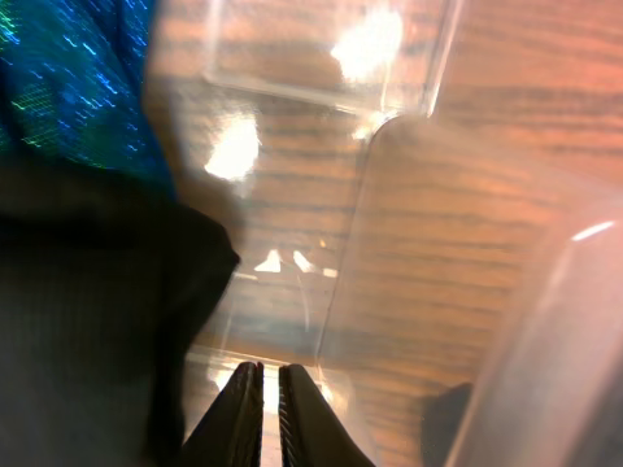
Prompt: What is the depth value of the surface at (x=454, y=426)?
Response: 185 mm

Prompt: How much distance separates the camera from the surface at (x=614, y=48)?
Response: 146 mm

Prompt: Tell me the distance from the viewpoint to the surface at (x=253, y=178).
Response: 152 mm

Prompt: between the surface at (x=295, y=428) and the surface at (x=313, y=315) which is further from camera
Response: the surface at (x=313, y=315)

Prompt: What's the distance to the surface at (x=549, y=188) from the camera position?
Response: 158 mm

Prompt: Find the real distance, not the image one, between the surface at (x=295, y=428) and the surface at (x=480, y=35).
Response: 135 mm

Prompt: Determine whether the surface at (x=480, y=35) is located at a distance greater than 80 mm from the camera.
Response: yes

